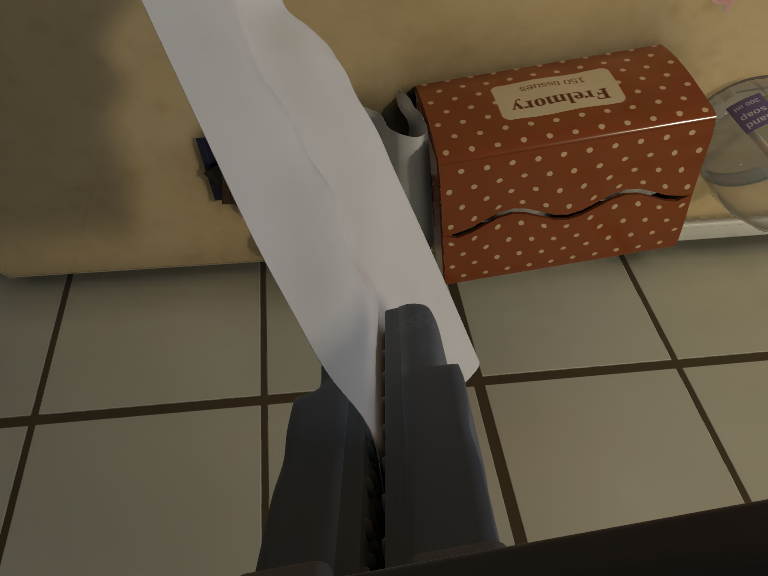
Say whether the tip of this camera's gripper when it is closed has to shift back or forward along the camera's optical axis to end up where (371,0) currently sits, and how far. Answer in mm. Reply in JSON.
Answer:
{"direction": "forward", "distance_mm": 223}

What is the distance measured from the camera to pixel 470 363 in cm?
18.7

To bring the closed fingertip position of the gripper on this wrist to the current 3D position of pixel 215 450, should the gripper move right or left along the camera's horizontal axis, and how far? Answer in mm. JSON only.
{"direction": "left", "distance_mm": 109}

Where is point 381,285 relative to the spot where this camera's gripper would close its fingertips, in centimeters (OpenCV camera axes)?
(-0.2, -1.4, 0.9)

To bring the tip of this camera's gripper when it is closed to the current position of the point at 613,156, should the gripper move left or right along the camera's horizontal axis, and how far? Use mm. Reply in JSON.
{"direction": "right", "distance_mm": 131}

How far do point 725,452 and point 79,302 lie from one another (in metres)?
0.473

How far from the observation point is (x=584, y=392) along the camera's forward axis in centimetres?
46.4

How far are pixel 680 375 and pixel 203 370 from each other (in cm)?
34.3

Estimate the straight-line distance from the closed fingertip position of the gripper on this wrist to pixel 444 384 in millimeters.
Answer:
40

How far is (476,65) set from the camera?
0.415 m

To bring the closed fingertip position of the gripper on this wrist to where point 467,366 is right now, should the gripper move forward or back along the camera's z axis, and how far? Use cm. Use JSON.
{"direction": "forward", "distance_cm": 3.3}

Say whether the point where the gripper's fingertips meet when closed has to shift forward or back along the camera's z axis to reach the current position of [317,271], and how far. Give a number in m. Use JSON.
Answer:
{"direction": "back", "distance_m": 0.042}

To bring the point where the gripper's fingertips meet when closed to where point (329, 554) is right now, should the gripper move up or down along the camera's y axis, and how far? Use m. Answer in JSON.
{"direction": "down", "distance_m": 0.020}

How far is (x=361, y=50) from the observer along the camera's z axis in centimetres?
39.7

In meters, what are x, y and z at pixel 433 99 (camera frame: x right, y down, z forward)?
(0.030, -0.115, 0.403)

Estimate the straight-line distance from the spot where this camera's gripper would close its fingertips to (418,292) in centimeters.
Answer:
2.6

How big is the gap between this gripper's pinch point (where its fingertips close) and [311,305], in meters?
0.049

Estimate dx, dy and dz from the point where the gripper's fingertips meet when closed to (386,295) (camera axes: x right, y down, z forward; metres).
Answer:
(0.000, -0.012, 0.010)

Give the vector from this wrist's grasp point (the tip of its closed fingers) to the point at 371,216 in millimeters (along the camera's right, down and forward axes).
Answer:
(-4, -32, 16)

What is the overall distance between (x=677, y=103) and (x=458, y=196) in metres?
0.134
